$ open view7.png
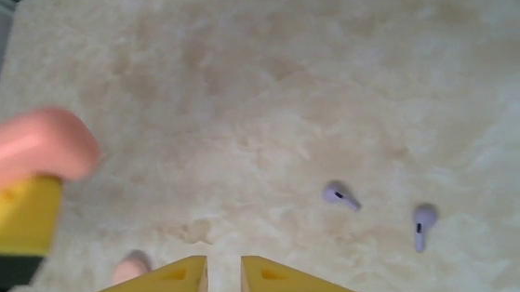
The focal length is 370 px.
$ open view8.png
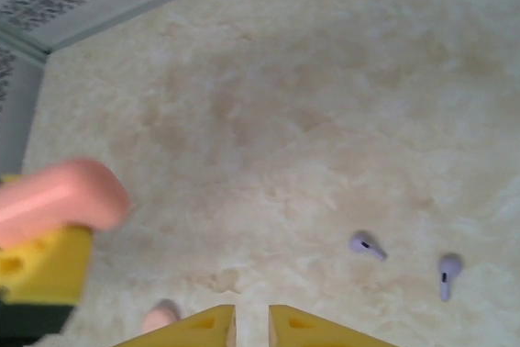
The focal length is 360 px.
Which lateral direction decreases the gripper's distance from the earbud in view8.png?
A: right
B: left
A

